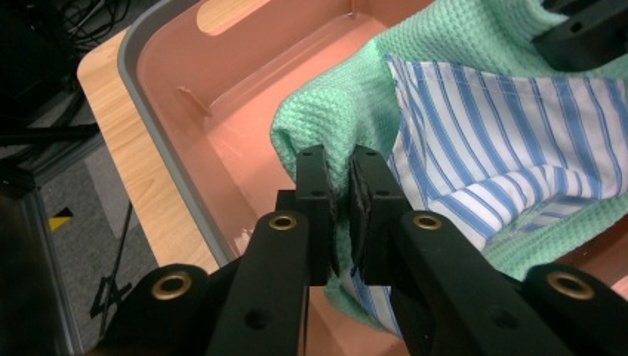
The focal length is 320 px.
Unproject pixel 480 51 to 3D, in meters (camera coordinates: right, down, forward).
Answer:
(0.064, -0.049, 0.122)

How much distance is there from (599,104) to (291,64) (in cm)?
20.8

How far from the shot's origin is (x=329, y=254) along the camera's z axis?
0.085 m

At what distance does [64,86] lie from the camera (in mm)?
1253

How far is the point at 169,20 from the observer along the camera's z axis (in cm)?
20.7

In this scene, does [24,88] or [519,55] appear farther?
[24,88]

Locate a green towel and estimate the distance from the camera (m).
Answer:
[348, 104], 0.097 m

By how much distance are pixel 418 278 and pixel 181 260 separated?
8.21 inches

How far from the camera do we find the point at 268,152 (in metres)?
0.246

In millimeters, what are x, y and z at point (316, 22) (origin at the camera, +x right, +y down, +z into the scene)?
(2, -131, 271)

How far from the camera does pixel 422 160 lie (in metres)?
0.125

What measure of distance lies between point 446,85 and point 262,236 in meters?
0.105

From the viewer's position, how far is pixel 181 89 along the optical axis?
0.775ft

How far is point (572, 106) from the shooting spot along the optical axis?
12.4 cm

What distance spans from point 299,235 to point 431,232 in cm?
2.8

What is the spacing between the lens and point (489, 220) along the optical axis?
0.108m

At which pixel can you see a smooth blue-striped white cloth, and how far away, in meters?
[504, 140], 0.128 meters

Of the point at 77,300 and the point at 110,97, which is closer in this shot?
the point at 110,97

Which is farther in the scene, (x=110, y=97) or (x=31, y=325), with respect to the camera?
(x=31, y=325)
